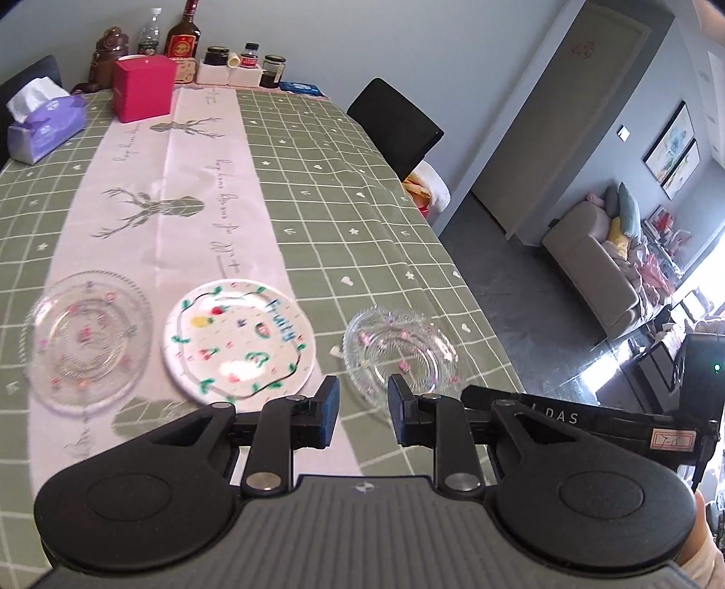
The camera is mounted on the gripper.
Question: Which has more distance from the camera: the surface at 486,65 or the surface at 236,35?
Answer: The surface at 486,65.

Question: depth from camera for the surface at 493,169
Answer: Approx. 2.609m.

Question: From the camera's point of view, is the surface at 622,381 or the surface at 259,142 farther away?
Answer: The surface at 622,381.

